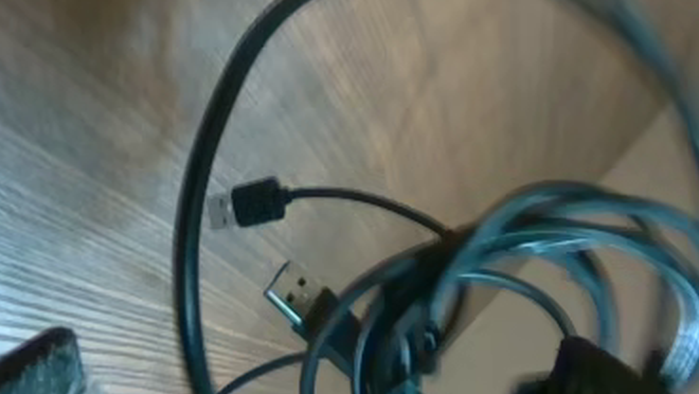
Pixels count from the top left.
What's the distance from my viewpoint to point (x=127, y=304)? The camera is 0.255 m from point (x=127, y=304).
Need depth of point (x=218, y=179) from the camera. 0.244 m or so.
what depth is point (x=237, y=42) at Close to 0.203 m.
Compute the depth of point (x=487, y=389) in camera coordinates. Point (x=487, y=389) sits about 0.792 m away.
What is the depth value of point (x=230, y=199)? I'd estimate 0.258 m.
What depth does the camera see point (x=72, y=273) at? Looks like 0.220 m.
